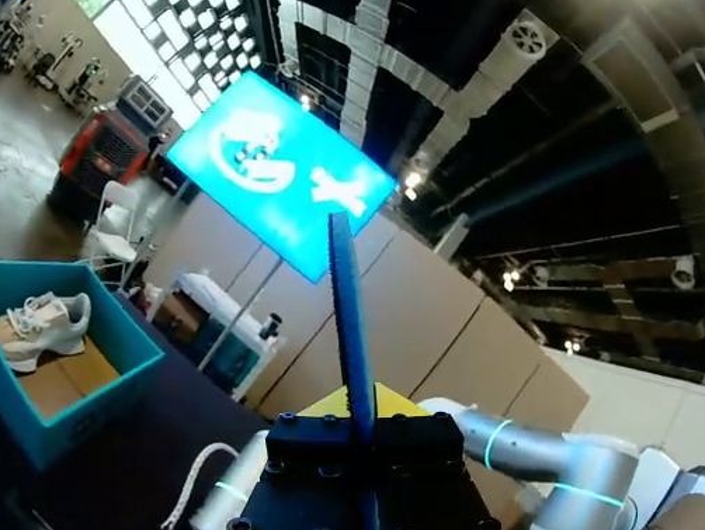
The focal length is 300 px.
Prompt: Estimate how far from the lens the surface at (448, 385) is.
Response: 6.4 ft

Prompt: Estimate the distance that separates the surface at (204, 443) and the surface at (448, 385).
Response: 6.0 ft

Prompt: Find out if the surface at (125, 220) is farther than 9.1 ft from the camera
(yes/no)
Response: no

